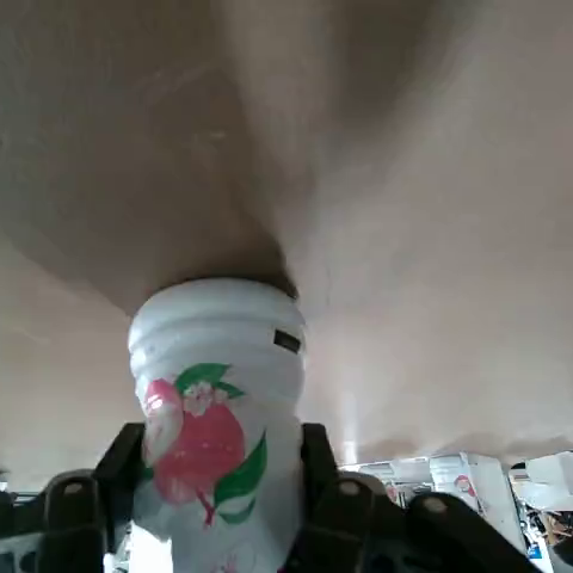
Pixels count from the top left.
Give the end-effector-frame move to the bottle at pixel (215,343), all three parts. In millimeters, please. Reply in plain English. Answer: I'd say 2mm left, 39mm up and 17mm back.
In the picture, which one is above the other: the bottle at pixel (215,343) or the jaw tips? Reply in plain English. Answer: In the picture, the bottle at pixel (215,343) is above the jaw tips.
